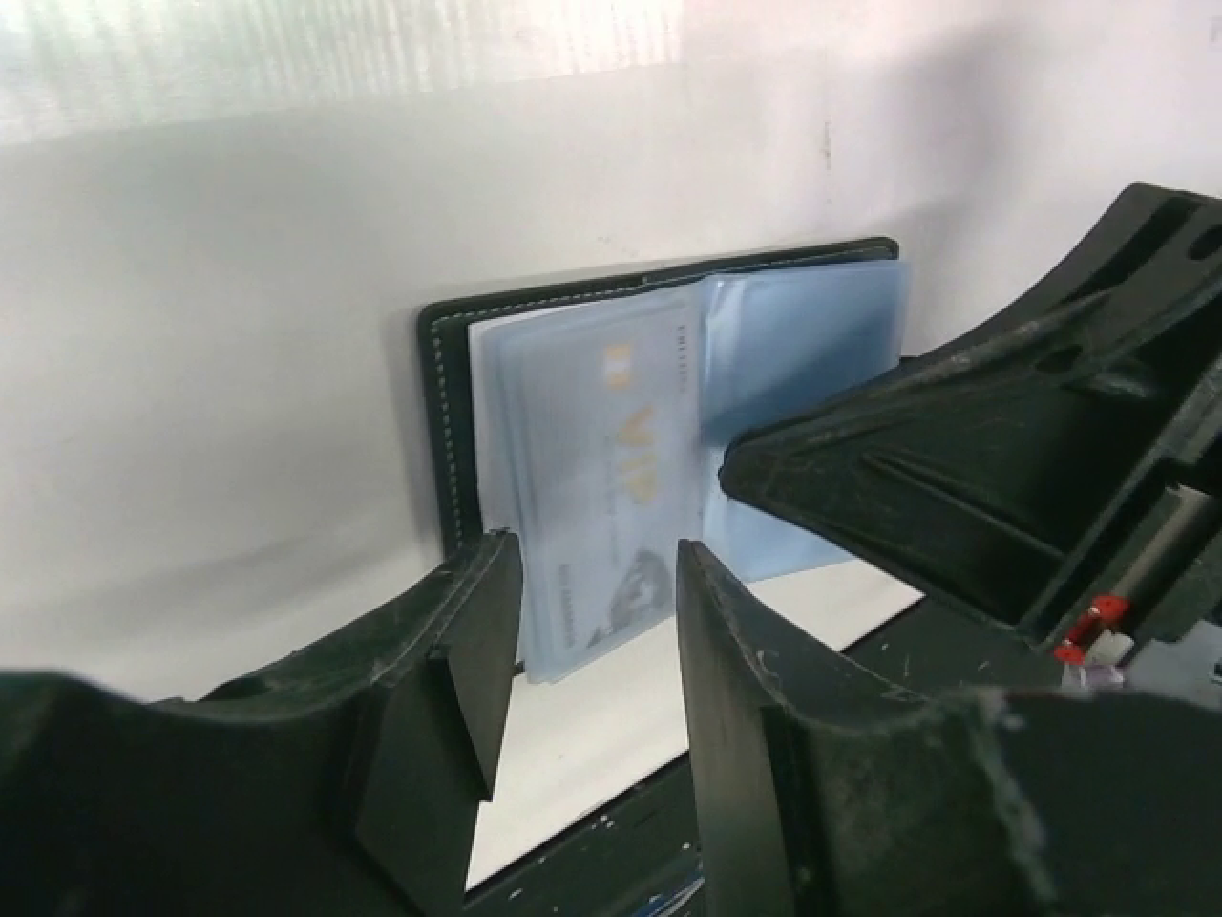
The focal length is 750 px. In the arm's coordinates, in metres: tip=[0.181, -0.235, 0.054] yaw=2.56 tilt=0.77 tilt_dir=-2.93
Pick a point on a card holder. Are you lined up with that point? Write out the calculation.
Card holder: pixel (443, 323)
Going straight down, the gripper lands at: (502, 477)
Error right in the image: about -0.012 m
Error up in the image: about 0.039 m
Image right, in the arm's axes = (cos(yaw), sin(yaw)) = (cos(2.56), sin(2.56)) = (-0.836, 0.549)
Image up, in the arm's axes = (-sin(yaw), cos(yaw)) = (-0.549, -0.836)
Move = error right * image right + error up * image up = -0.012 * (-0.836, 0.549) + 0.039 * (-0.549, -0.836) = (-0.011, -0.039) m
New position = tip + move = (0.181, -0.235) + (-0.011, -0.039) = (0.170, -0.274) m
Distance to move = sqrt((-0.011)^2 + (-0.039)^2) = 0.041 m
Lined up (within 0.02 m)? 0.041 >= 0.02, so no
